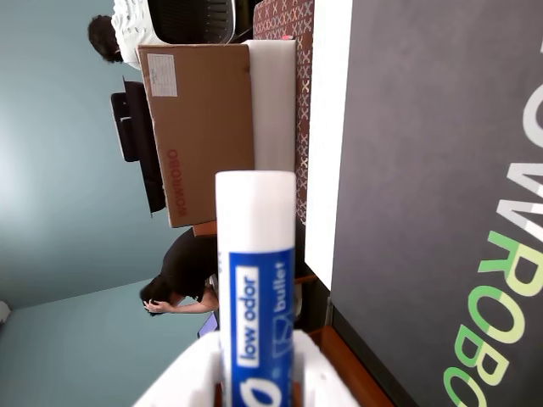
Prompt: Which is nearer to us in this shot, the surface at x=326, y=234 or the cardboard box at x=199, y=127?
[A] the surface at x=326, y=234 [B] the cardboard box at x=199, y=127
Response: A

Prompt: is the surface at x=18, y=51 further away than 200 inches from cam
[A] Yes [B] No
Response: B

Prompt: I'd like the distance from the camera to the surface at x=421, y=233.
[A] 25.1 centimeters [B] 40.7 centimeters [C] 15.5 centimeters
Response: A

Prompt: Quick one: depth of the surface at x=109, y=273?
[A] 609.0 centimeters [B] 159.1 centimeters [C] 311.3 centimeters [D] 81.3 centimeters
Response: C

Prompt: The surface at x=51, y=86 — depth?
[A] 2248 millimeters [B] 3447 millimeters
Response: A

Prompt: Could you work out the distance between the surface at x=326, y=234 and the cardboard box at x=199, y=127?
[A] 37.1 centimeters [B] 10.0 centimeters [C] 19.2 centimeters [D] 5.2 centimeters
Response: A

